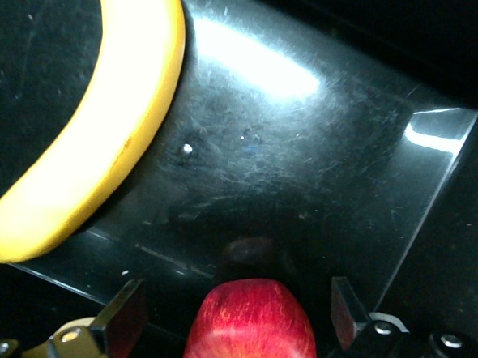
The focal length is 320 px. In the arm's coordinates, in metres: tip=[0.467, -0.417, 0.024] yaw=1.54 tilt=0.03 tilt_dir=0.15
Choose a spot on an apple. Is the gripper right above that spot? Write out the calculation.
Apple: at (250, 321)
Spot straight below the gripper: (241, 284)
Gap right in the image ≈ 0.006 m
Gap up in the image ≈ -0.008 m
Image right, in the arm's axes = (cos(yaw), sin(yaw)) = (cos(1.54), sin(1.54)) = (0.031, 1.000)
Image up, in the arm's axes = (-sin(yaw), cos(yaw)) = (-1.000, 0.031)
Move = gap right × image right + gap up × image up = 0.006 × (0.031, 1.000) + (-0.008) × (-1.000, 0.031) = (0.008, 0.006) m
New position = tip + move = (0.467, -0.417) + (0.008, 0.006) = (0.475, -0.411) m
Distance to move = √(0.008² + 0.006²) = 0.010 m
Lined up (within 0.02 m)? 0.010 < 0.02, so yes
